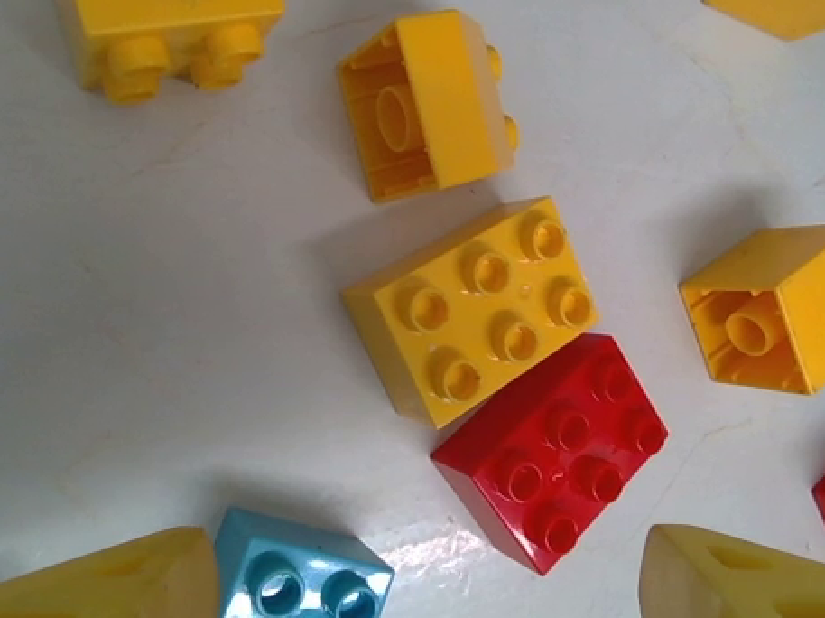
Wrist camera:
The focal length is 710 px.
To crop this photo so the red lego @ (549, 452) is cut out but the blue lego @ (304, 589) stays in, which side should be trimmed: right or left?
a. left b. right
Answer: b. right
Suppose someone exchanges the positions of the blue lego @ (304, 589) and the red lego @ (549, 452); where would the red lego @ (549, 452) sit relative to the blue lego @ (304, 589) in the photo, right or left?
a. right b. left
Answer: b. left
